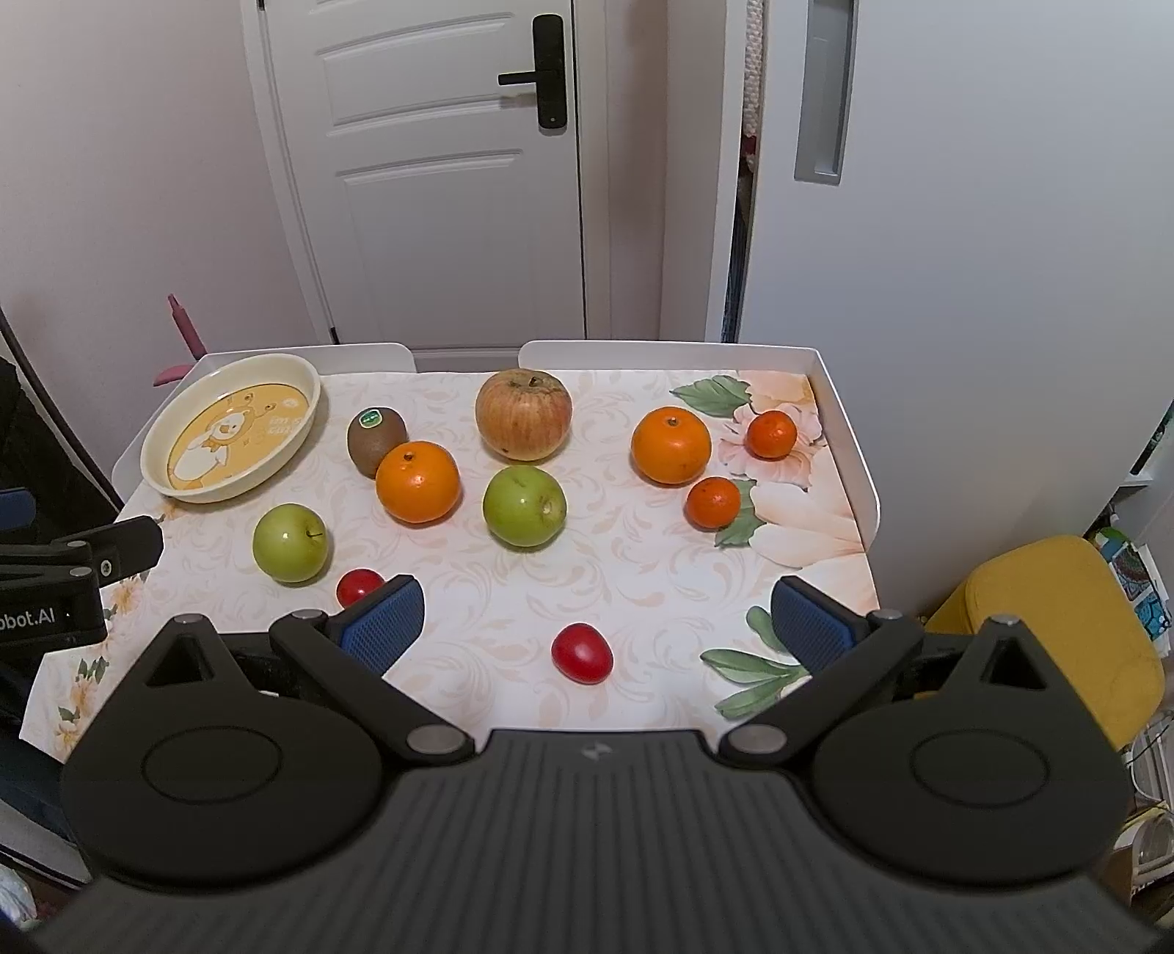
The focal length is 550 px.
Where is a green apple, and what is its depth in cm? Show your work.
Position in the image: (523, 507)
Opposite edges: (524, 464), (524, 550)
Size in the image = 550 − 464 = 86 px
True size ≈ 5.5 cm
Distance from the camera = focal length × true size ÷ size in the image = 550 × 5.5 ÷ 86 = 35.2 cm
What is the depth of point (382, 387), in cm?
50.0
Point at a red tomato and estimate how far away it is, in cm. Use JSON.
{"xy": [582, 652], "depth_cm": 28.5}
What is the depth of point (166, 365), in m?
0.878
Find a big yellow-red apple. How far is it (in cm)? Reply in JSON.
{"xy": [523, 415], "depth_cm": 38.3}
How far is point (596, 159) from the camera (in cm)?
113.3
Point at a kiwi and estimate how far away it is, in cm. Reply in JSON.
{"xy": [376, 441], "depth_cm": 40.0}
